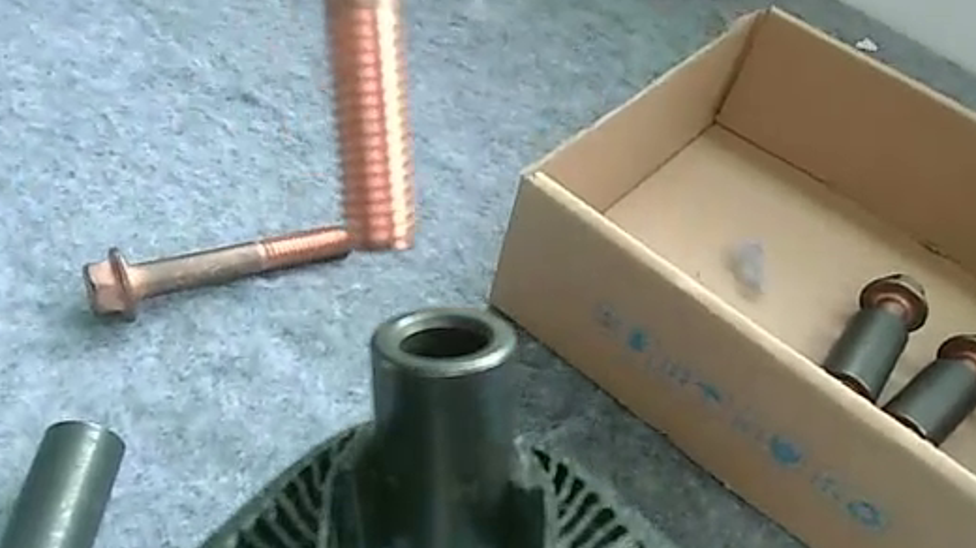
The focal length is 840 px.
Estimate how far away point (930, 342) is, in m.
0.28
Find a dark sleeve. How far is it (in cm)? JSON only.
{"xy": [442, 425], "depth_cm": 10.0}
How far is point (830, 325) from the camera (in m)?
0.28
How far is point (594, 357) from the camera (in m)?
0.23
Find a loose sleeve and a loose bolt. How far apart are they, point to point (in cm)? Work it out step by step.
Loose sleeve: pixel (57, 505), depth ≈ 18.0 cm
Loose bolt: pixel (211, 271), depth ≈ 23.7 cm
Gap in the image plane ≈ 5.3 cm
Depth gap = 23.7 - 18.0 = 5.7 cm
Total distance = sqrt(gap in the image plane^2 + depth gap^2) = sqrt(5.3^2 + 5.7^2) = 7.8 cm
